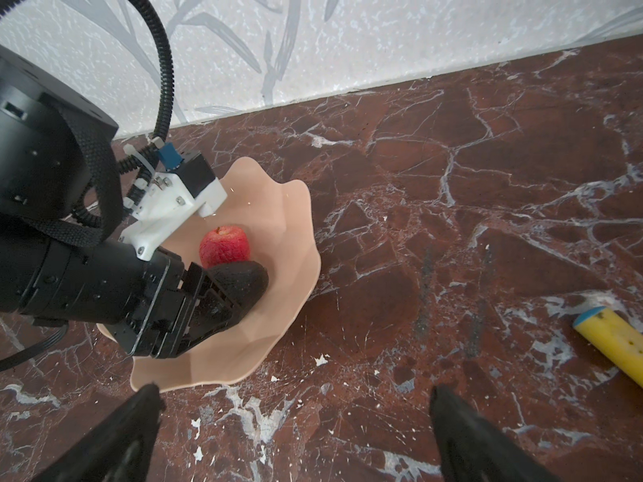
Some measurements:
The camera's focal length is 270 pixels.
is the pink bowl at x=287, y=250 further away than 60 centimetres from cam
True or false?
False.
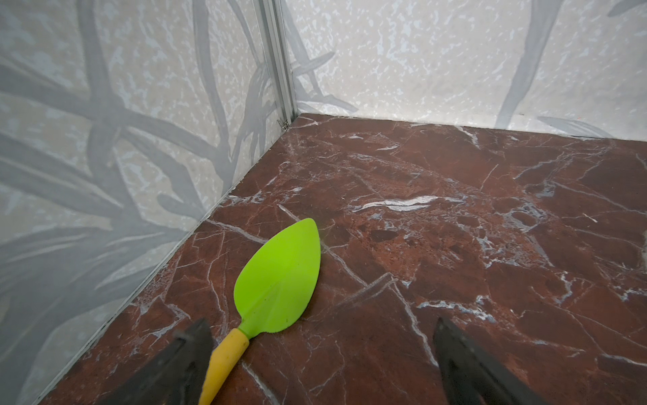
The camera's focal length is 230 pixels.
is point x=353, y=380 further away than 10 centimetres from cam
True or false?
True.
